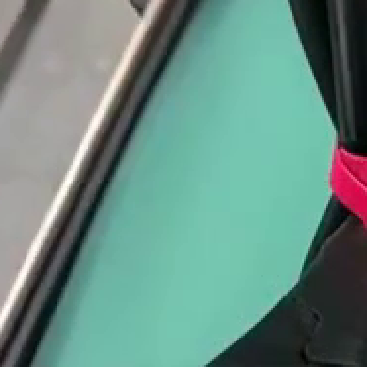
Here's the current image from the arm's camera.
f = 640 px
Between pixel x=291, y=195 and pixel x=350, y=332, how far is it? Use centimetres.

29.4 cm.

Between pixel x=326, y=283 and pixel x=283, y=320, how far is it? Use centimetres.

1.0 cm.

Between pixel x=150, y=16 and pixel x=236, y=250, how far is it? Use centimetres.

16.8 cm.

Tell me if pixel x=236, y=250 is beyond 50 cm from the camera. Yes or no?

No.

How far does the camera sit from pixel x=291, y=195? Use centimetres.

35.6 cm.

